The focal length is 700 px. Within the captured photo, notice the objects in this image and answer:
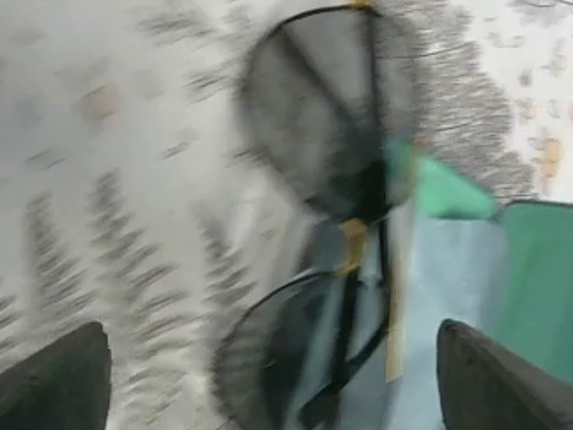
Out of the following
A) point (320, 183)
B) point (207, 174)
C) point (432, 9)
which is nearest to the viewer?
point (207, 174)

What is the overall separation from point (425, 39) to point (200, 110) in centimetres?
9.5

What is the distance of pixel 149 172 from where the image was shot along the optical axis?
0.642ft

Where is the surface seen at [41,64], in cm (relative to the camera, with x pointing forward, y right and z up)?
(17.6, -6.2, 3.8)

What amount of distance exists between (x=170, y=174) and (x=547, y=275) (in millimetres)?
138

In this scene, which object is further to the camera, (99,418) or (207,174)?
(207,174)

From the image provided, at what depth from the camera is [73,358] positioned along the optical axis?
121 mm

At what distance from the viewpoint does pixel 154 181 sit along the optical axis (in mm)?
197

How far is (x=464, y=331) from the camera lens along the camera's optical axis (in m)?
0.134

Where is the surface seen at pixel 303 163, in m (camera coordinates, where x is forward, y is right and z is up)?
(0.227, 0.005, 0.016)

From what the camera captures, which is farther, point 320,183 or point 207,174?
point 320,183

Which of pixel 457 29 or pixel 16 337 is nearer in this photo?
pixel 16 337

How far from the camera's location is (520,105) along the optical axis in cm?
28.8

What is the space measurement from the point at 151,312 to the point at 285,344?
0.045m

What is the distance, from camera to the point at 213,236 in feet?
0.687

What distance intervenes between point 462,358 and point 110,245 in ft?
0.341

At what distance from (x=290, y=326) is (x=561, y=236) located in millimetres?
102

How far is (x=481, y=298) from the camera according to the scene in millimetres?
254

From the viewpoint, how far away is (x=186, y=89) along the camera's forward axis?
0.655 feet

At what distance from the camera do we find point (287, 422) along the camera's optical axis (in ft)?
0.697

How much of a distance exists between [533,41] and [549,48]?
11mm

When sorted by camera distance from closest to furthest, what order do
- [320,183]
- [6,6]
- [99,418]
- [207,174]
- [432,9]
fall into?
[99,418] → [6,6] → [207,174] → [320,183] → [432,9]

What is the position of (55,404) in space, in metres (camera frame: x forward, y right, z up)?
(0.110, -0.038, -0.031)
